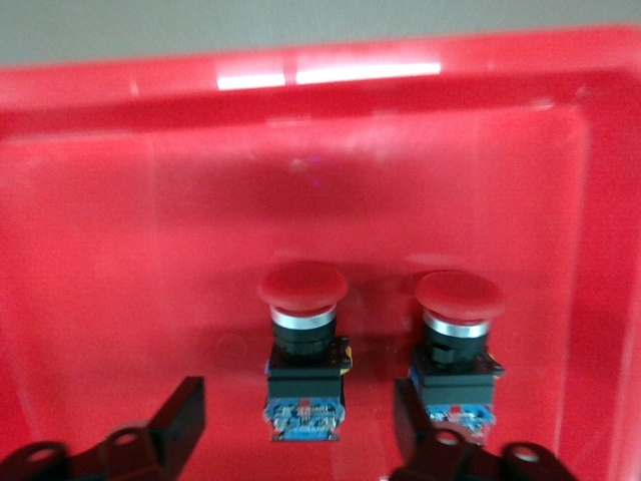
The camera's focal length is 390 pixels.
How far off is point (52, 68) from whoever took this picture?

13.8 centimetres

Now find how far point (529, 55) is from point (503, 130).

3.8 centimetres

From where this photo was taken, how far away is point (50, 463)?

9.7 centimetres

